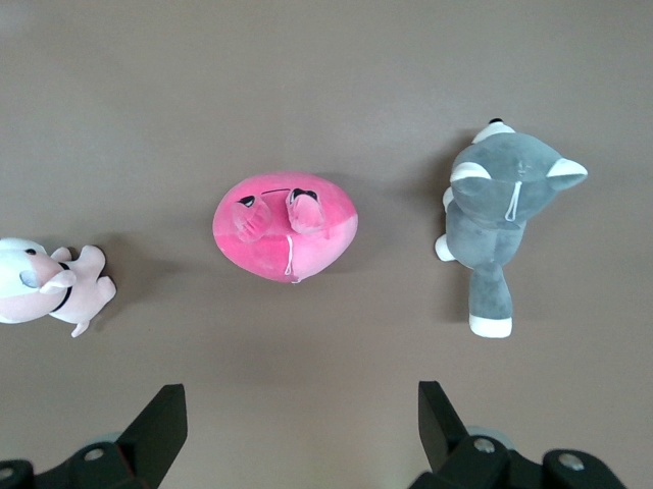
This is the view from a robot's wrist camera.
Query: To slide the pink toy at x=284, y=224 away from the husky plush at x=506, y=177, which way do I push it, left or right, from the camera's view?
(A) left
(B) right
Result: A
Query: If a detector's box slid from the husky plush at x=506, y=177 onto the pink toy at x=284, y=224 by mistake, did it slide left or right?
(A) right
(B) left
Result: B
